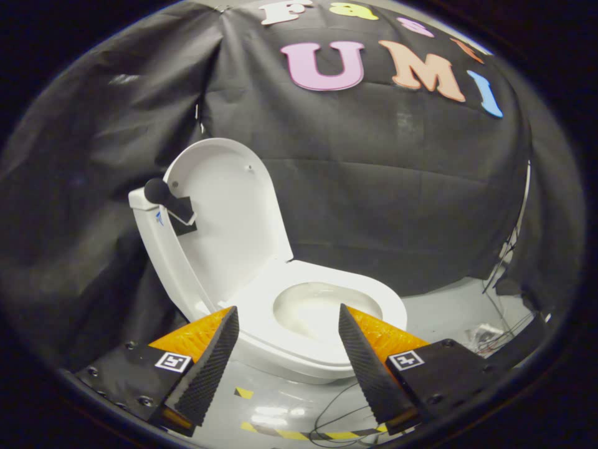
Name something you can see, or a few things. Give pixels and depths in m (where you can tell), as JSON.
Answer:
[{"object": "tank", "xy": [164, 255], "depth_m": 0.349}, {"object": "white toilet", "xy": [288, 349], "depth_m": 0.295}, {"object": "seat ring", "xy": [382, 293]}, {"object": "open bowl", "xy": [313, 308], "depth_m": 0.522}, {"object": "bracket", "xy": [166, 198]}]

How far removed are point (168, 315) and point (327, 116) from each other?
99.4 centimetres

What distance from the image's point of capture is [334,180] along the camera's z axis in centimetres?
71.4

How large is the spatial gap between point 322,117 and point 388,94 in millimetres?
272

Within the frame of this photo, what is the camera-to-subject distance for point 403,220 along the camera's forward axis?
28.06 inches

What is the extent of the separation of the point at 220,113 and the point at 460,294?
57.91 inches

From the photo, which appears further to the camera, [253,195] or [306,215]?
[306,215]

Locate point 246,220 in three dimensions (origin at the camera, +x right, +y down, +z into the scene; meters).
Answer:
(-0.138, -0.013, 0.531)

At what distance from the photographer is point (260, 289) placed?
48.4 cm

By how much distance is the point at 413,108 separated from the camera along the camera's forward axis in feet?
1.739

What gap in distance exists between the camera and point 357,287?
0.464m

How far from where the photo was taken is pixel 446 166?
589mm

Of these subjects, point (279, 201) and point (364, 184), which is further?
point (279, 201)

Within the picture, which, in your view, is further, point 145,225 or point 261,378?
point 261,378

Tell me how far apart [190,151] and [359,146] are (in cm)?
54.4

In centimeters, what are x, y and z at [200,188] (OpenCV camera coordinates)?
(-20.8, -9.0, 39.1)

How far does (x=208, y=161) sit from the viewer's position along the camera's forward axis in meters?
0.388

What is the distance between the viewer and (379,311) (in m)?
0.380
